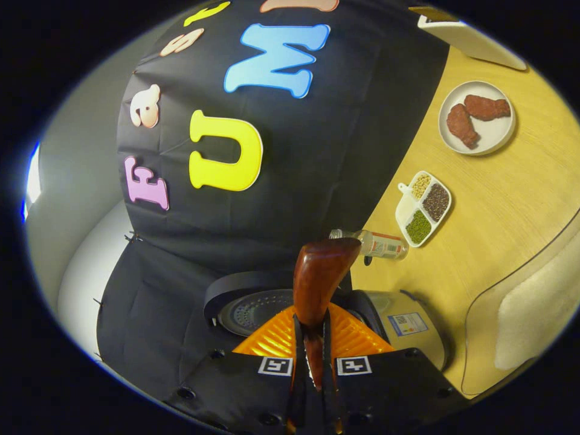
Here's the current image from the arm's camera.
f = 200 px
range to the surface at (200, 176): 75.9 cm.
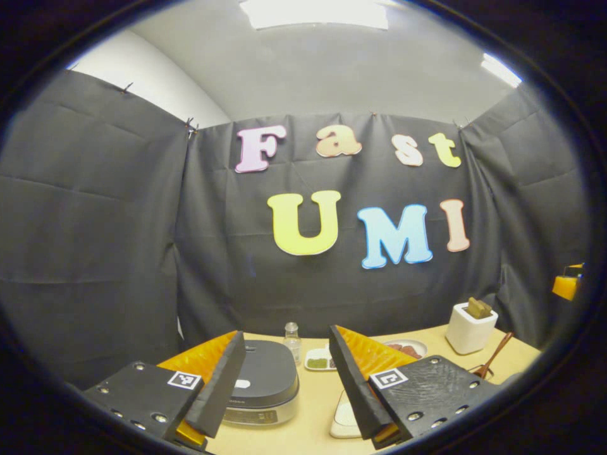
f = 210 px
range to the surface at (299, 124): 116.8 cm.
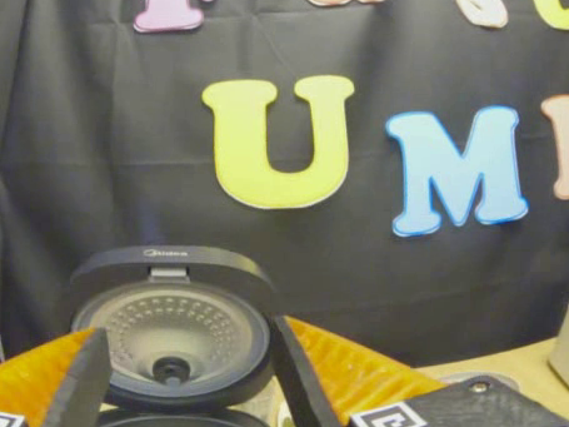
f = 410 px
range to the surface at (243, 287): 39.5 cm.
